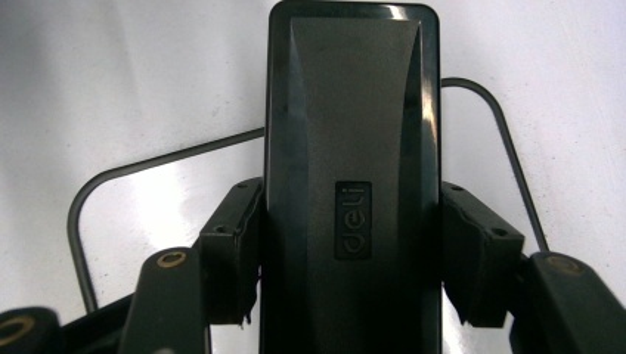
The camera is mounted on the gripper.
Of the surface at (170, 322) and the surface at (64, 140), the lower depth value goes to the surface at (170, 322).
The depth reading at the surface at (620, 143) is 13.3 centimeters.
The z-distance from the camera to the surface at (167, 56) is 11.9 centimeters.
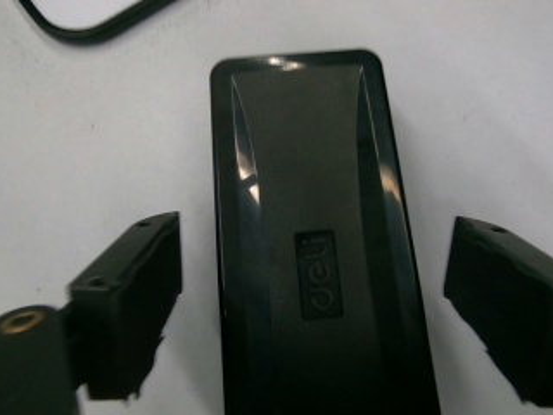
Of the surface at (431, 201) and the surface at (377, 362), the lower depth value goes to the surface at (377, 362).
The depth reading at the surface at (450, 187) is 12.5 centimeters.
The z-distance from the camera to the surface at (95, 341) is 6.1 centimeters.
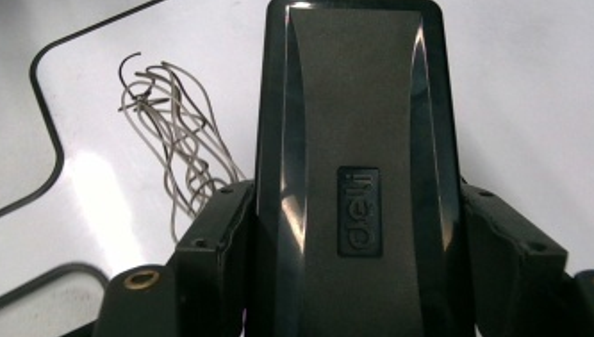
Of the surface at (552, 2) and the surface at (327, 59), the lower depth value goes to the surface at (327, 59).
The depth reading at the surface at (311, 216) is 7.7 centimeters.
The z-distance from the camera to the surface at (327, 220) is 7.7 centimeters.
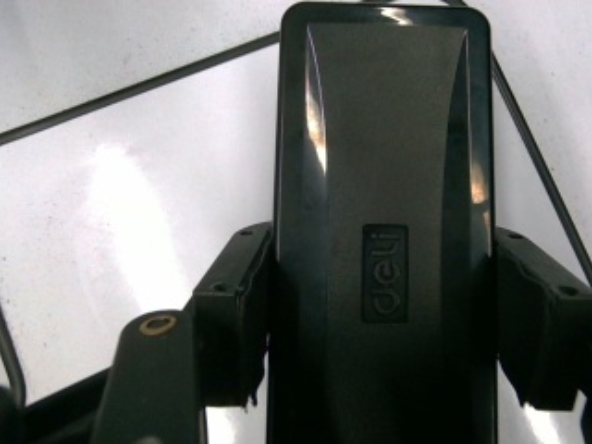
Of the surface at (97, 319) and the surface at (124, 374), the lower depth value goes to the surface at (124, 374).
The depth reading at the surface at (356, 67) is 8.1 centimeters.
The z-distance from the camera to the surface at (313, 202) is 7.9 centimeters.
